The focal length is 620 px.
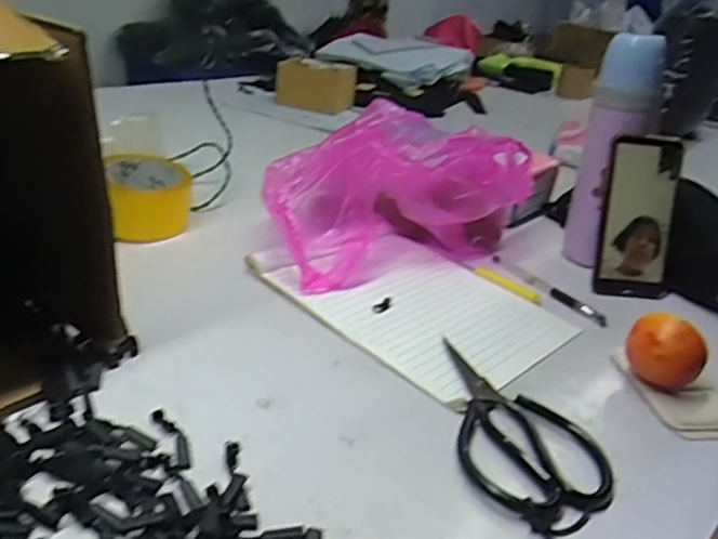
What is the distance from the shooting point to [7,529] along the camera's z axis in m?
0.34

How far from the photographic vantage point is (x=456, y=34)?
7.190 ft

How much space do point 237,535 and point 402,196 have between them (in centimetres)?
37.6

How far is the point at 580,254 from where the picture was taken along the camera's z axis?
27.96 inches

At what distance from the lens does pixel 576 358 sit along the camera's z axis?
0.53 m

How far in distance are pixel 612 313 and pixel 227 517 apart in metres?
0.42

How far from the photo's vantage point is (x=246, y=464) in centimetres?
39.5

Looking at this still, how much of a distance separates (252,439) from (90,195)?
199 millimetres

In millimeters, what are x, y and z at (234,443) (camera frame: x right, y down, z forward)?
(-82, 114, 403)

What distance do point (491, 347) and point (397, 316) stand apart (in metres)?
0.09

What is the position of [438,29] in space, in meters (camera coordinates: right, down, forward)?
(0.282, -0.851, 2.188)

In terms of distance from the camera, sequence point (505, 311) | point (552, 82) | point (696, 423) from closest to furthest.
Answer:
1. point (696, 423)
2. point (505, 311)
3. point (552, 82)

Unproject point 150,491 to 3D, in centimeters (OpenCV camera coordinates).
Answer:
(-12.3, 13.1, 36.3)

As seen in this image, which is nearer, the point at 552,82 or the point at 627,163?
the point at 627,163

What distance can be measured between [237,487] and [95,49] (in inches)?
104.05

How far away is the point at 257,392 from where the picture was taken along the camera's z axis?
45.8 centimetres

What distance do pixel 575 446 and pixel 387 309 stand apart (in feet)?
0.68

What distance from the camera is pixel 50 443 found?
0.39 meters

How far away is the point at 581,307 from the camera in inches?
23.93

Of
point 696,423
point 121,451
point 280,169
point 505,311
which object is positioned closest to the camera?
point 121,451

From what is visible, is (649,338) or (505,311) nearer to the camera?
(649,338)

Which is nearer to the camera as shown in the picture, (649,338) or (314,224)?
(649,338)

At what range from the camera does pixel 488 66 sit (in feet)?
5.75
